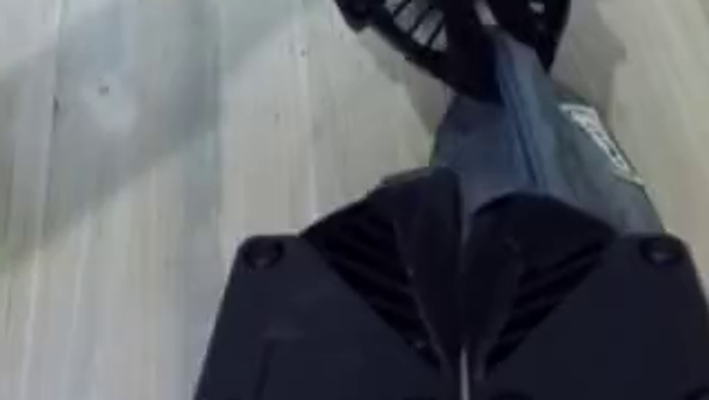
Query: What is the distance between the spot at (241, 236) and the spot at (594, 101), measured point to point?
Options: 34 centimetres | 17 centimetres
Result: 17 centimetres
Query: Is the camera more than 80 centimetres away from the spot at (612, 23)?
Options: No | Yes
Result: No
Query: Compared with the spot at (663, 1), is the spot at (112, 127) farther from the camera?
Options: Yes | No
Result: Yes
Query: Taking 20 centimetres as the threshold, is the spot at (241, 236) beyond it from the camera?
Options: Yes | No
Result: Yes
